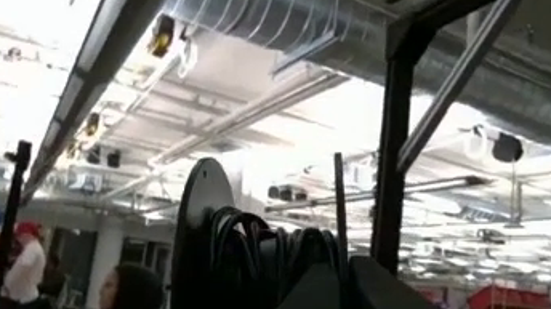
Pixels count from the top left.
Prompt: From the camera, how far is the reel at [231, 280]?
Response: 0.119 meters.

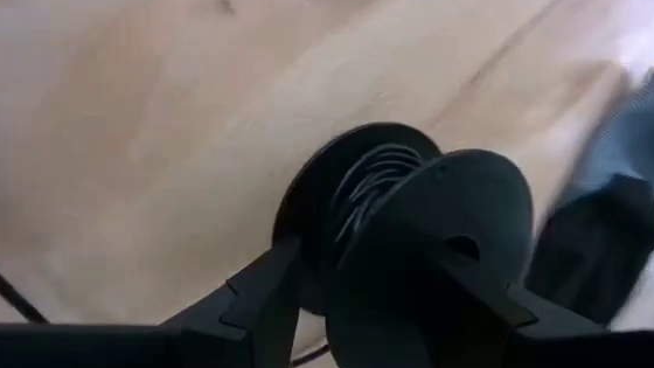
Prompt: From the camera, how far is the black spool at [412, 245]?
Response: 0.094 meters.

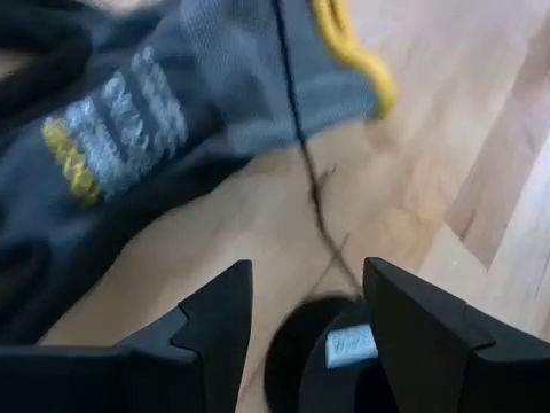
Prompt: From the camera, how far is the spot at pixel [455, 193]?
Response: 0.209 meters.

